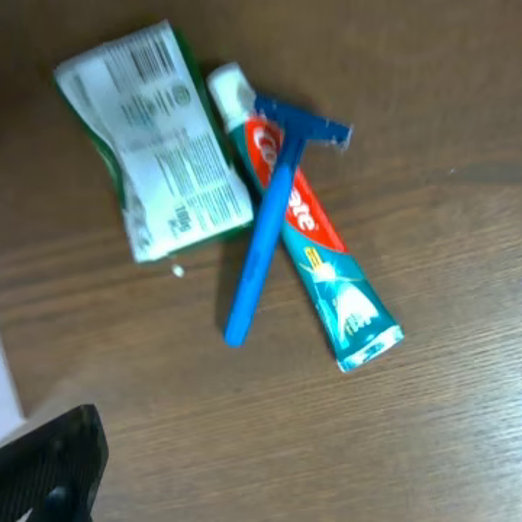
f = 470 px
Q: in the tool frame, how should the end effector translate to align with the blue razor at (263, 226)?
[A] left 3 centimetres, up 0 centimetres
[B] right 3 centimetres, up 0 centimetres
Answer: [A] left 3 centimetres, up 0 centimetres
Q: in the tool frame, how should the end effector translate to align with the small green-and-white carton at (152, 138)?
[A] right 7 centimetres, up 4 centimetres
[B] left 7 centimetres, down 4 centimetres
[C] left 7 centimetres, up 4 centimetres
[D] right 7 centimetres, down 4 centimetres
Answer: [C] left 7 centimetres, up 4 centimetres
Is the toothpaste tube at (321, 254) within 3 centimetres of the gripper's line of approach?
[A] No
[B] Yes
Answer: [B] Yes
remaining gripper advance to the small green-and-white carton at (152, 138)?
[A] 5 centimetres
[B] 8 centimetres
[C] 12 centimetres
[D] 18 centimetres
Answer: [C] 12 centimetres
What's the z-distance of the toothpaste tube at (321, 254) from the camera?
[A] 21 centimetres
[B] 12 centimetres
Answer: [A] 21 centimetres
